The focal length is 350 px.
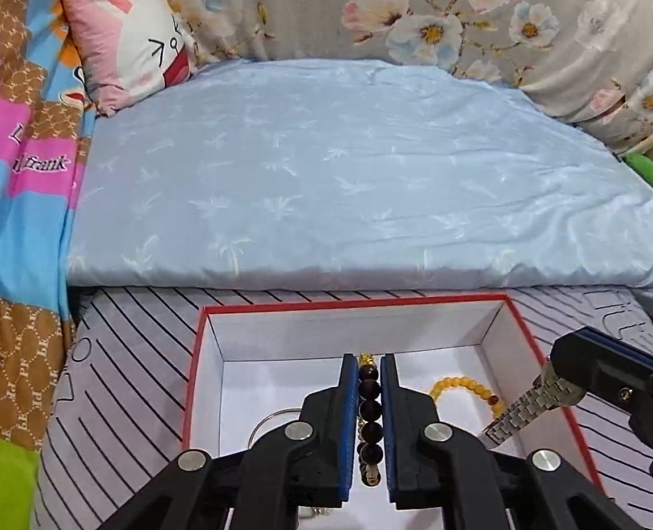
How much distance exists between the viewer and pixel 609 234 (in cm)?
40.2

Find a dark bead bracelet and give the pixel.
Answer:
(369, 415)

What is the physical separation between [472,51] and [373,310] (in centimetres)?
98.4

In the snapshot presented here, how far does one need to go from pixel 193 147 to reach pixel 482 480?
0.51 m

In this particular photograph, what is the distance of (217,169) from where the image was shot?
416mm

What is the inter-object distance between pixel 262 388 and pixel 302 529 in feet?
0.36

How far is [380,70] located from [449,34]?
245 millimetres

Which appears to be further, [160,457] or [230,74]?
[230,74]

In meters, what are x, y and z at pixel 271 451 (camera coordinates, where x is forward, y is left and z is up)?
(0.071, 0.014, -0.042)

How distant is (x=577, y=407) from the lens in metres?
0.23

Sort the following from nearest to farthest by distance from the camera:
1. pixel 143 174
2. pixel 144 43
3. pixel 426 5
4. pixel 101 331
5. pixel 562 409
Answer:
1. pixel 562 409
2. pixel 101 331
3. pixel 143 174
4. pixel 144 43
5. pixel 426 5

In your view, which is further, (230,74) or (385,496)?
(230,74)

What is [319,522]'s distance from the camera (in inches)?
6.91

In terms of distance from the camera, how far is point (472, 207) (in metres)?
0.40

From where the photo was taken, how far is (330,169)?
1.417ft

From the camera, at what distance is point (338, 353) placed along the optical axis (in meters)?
0.27

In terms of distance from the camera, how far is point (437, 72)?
0.88 meters

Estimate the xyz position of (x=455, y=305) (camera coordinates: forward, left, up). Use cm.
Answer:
(24.7, -9.5, -3.0)

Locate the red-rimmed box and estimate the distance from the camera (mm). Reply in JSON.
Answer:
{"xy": [197, 358], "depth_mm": 199}
